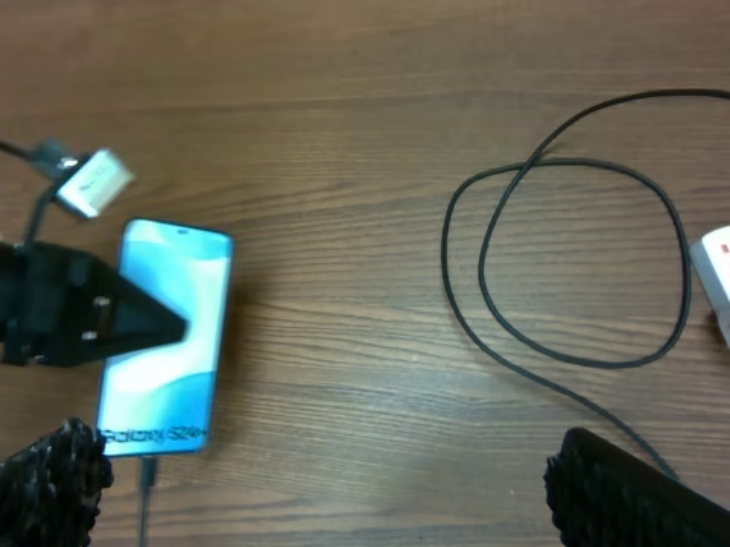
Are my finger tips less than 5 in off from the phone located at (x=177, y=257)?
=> No.
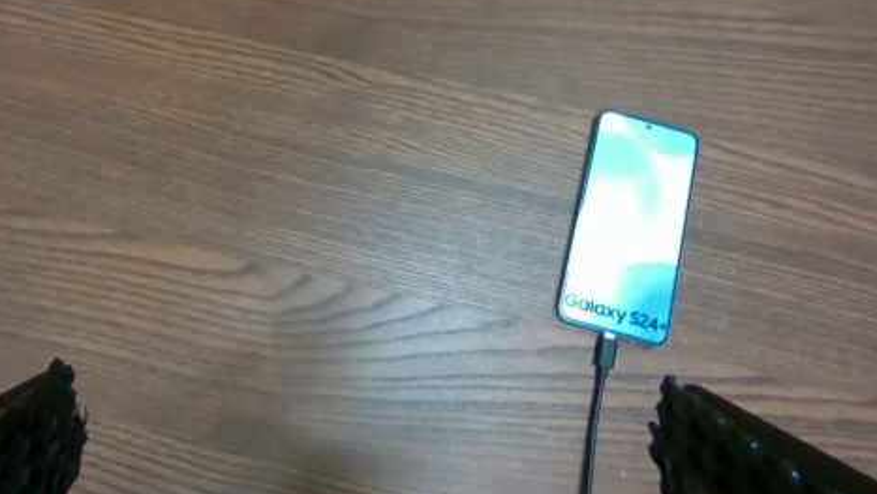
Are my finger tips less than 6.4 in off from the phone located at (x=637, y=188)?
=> No.
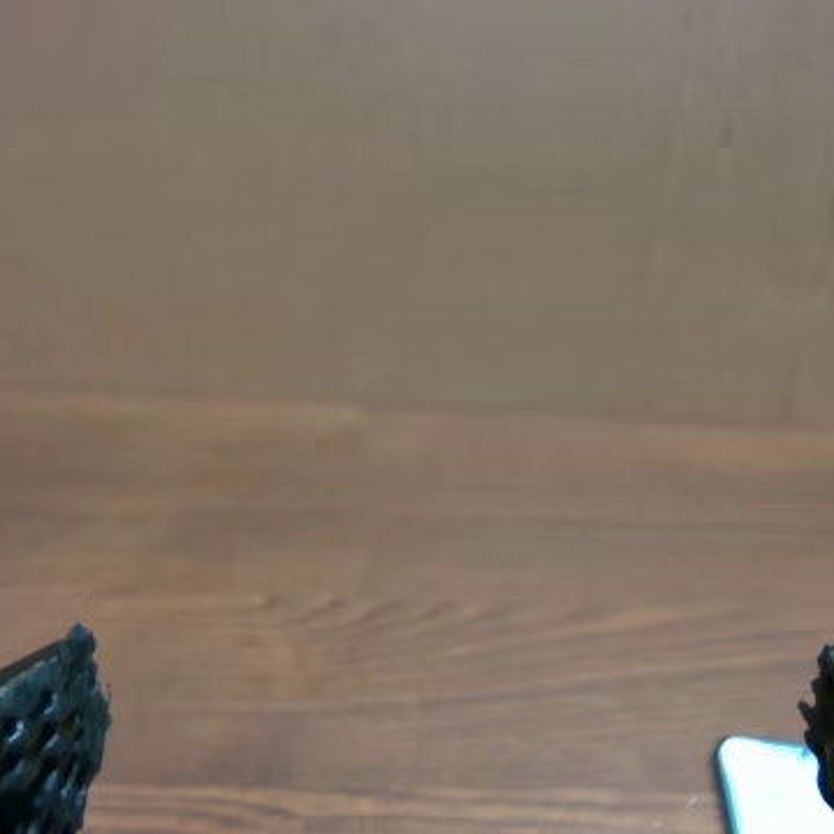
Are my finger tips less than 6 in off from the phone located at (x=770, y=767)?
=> No.
